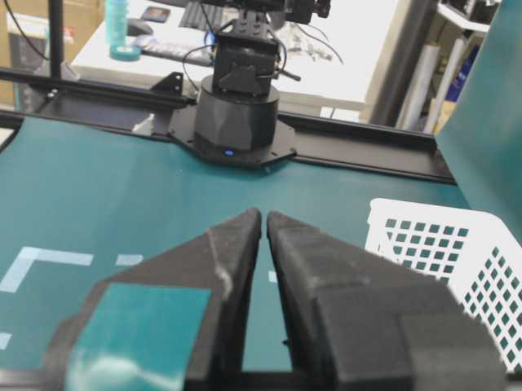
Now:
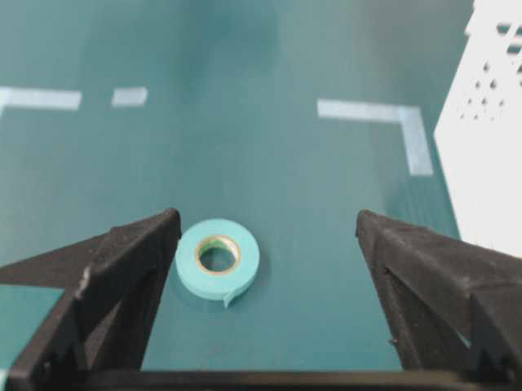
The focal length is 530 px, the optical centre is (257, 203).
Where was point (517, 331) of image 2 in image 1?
on the gripper
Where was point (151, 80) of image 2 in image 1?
[146, 248]
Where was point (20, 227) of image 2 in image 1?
[40, 343]
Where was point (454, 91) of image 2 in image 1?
hidden
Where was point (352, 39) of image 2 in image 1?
hidden
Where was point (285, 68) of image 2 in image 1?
hidden
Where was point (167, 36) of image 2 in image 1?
[159, 220]
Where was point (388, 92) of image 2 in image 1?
hidden
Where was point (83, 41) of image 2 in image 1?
[97, 219]
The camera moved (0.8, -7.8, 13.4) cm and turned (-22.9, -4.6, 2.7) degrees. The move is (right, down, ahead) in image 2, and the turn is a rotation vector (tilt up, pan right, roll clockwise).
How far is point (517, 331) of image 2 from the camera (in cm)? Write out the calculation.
Match in image 1: it moves with the camera, so can't triangulate
Depth ≈ 7.8 cm
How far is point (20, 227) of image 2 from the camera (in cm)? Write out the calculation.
Match in image 1: (40, 343)
Lens distortion: small
Without the rotation = (40, 343) rotated by (22.9, 4.6, -2.7) degrees = (95, 135)
Shift in y = 135 − 227 = -92 px
Pixels from centre = 135 − 203 = -68 px
Depth = (focal length × move down − pixels from centre × move ahead) ÷ shift = (530 × (-7.8) − (-68) × 13.4) ÷ (-92) = (-4134 − (-911.2)) ÷ (-92) = -3222.8 ÷ (-92) = 35.0 cm
